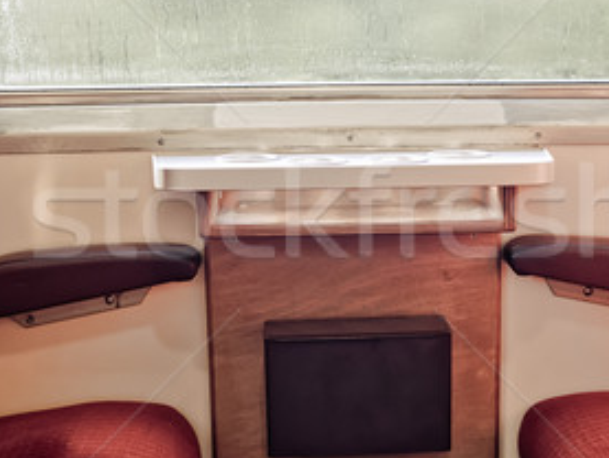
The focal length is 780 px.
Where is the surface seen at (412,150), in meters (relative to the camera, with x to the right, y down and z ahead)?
(0.23, -0.16, 1.63)

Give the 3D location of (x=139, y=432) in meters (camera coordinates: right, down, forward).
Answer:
(-0.31, 0.38, 1.50)

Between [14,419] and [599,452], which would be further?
[14,419]

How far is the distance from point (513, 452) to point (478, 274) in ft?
1.32

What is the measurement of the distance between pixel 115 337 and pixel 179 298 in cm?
16

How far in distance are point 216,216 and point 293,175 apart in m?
0.21

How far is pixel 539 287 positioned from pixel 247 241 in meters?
0.62

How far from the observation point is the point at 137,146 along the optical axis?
63.2 inches

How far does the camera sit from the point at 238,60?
1.71 m

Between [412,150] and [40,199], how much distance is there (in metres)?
0.77

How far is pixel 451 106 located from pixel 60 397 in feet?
3.38

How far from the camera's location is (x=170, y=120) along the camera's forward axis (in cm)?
166

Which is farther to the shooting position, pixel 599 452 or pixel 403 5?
pixel 403 5

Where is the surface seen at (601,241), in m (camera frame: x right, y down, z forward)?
(0.62, 0.03, 1.62)

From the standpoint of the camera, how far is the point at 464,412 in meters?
1.65

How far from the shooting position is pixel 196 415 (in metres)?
1.68

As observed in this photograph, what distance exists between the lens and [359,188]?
150 centimetres

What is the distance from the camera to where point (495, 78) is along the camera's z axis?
1693 millimetres

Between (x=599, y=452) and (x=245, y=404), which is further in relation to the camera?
(x=245, y=404)

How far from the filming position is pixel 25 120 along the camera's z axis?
1.67 m

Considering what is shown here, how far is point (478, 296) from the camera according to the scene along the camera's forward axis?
163 centimetres
